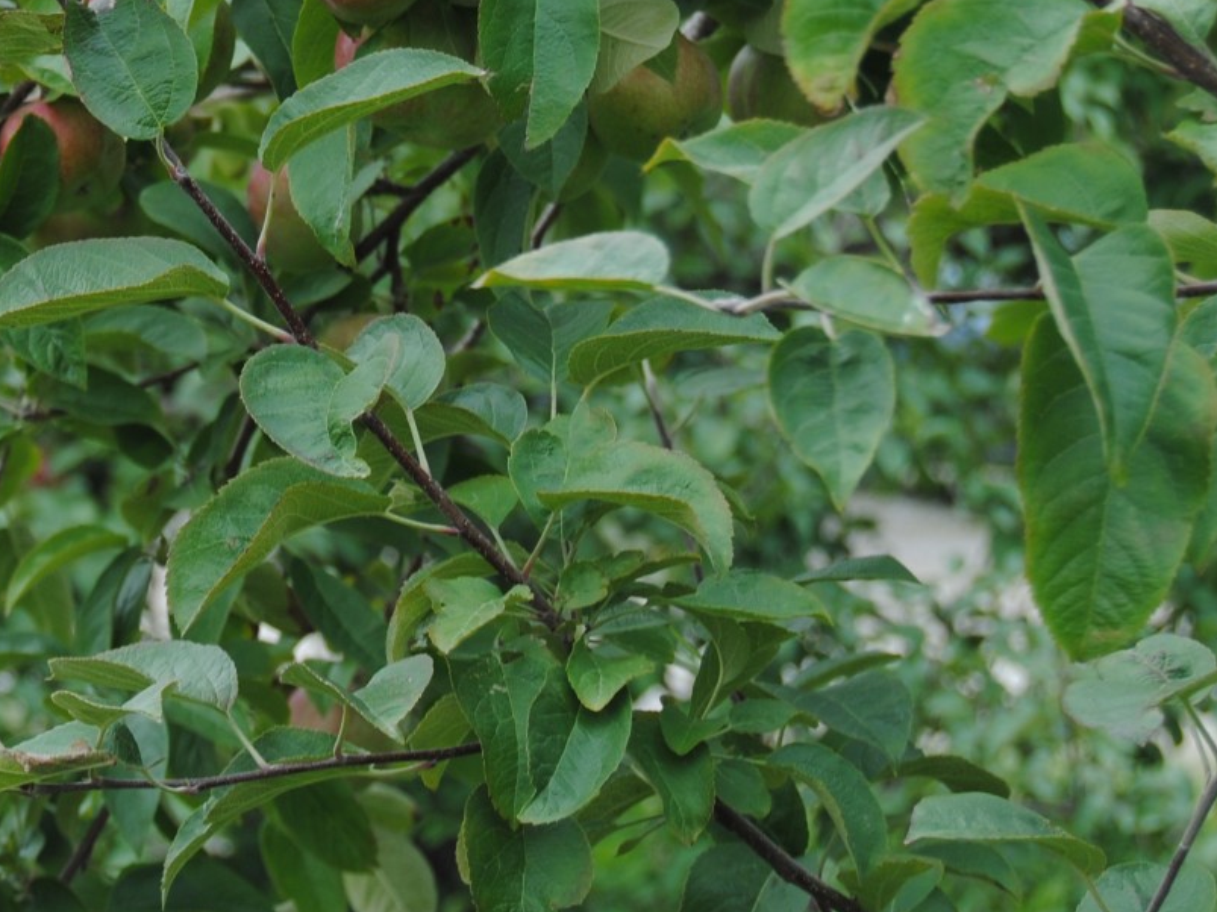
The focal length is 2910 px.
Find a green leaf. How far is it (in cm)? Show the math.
Location: (1101, 503)
Endpoints: (1054, 326), (1094, 655)
Size in the image = √((1094 − 1054)² + (655 − 326)²) = 331 px
Actual size ≈ 8.8 cm
Depth = focal length × actual size / size in the image = 2910 × 8.8 / 331 = 77.4 cm
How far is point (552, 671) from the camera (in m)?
0.961
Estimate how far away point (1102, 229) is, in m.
0.786
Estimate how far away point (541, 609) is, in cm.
98.0
